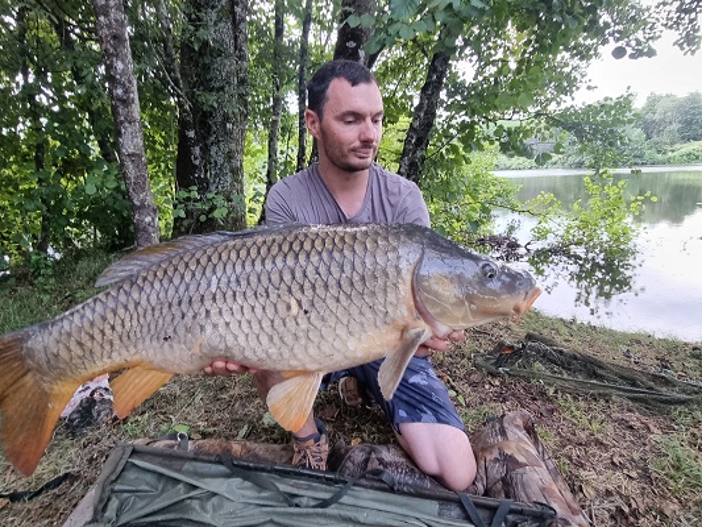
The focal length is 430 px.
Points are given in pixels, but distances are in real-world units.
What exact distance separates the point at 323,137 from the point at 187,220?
6.38 ft

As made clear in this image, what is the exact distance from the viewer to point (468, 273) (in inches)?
40.5

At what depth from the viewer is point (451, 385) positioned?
6.51 feet

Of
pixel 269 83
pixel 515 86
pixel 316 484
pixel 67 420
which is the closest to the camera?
pixel 316 484

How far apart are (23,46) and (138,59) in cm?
71

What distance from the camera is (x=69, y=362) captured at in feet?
3.44

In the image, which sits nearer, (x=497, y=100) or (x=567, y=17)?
(x=567, y=17)

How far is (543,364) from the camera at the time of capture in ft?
7.09

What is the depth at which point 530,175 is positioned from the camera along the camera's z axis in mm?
22397

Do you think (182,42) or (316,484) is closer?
(316,484)

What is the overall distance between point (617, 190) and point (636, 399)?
5639 mm

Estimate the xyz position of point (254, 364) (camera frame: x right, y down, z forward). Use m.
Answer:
(-0.24, 0.26, 1.10)

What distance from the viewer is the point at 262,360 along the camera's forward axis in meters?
1.08

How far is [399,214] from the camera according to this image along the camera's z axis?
1.64m

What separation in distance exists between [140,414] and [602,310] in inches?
172

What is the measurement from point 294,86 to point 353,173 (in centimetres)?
338

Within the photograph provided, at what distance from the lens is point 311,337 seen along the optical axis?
1.04 m

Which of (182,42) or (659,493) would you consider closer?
(659,493)

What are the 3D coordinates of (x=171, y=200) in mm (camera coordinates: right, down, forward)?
(-1412, -494, 3419)

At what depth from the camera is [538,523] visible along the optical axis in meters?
1.06

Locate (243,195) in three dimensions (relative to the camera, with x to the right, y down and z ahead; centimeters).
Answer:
(-85, -54, 341)

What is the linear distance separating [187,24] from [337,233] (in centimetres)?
253

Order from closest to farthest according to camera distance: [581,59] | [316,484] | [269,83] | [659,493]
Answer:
[316,484], [659,493], [581,59], [269,83]
